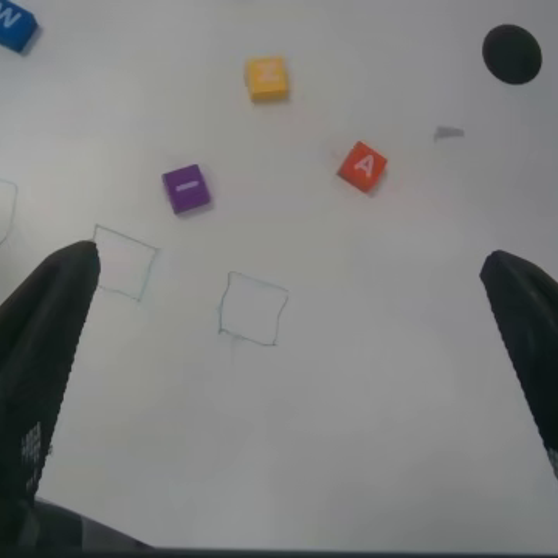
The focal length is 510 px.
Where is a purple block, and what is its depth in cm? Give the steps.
Pixel: (186, 188)
Edge pixels: (180, 170), (193, 208)
Size in pixels = sqrt((193 - 180)^2 + (208 - 170)^2) = 40 px
True size: about 3.1 cm
Distance = focal length * true size / size in pixels = 510 * 3.1 / 40 = 39.5 cm
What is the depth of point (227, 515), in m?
0.383
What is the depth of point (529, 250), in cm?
43.9
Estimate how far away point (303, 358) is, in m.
0.404
